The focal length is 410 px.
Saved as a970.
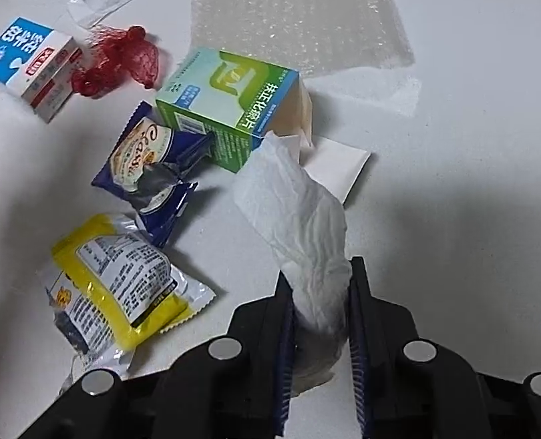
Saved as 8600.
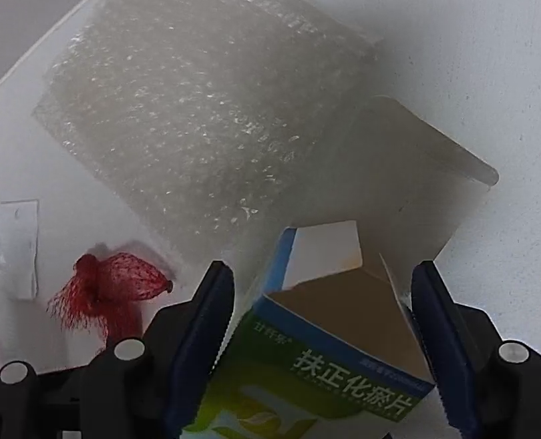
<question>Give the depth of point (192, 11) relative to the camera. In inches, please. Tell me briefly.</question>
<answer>9.8 in from the camera.</answer>
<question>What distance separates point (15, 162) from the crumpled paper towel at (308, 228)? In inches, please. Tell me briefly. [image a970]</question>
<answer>11.5 in</answer>
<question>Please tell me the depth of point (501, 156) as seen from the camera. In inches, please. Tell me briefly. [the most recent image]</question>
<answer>Somewhere near 7.1 in.</answer>
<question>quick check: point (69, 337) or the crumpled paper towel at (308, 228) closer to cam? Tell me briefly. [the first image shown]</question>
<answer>The crumpled paper towel at (308, 228), I think.</answer>
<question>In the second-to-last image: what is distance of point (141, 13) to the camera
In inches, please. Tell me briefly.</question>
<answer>Estimated at 13.2 in.</answer>
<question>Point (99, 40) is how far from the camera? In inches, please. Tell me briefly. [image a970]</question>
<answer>12.4 in.</answer>
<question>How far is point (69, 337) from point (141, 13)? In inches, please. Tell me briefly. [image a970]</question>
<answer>Roughly 11.2 in.</answer>
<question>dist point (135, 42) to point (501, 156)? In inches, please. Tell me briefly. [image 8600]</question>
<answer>About 9.7 in, straight-line.</answer>
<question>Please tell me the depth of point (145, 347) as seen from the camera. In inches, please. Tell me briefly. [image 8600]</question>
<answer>Looks like 3.0 in.</answer>
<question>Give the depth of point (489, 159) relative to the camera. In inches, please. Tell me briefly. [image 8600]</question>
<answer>Estimated at 7.2 in.</answer>
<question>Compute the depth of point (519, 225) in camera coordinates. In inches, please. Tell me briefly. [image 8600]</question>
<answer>That's 6.9 in.</answer>
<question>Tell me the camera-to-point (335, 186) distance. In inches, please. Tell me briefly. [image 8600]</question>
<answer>Around 4.7 in.</answer>
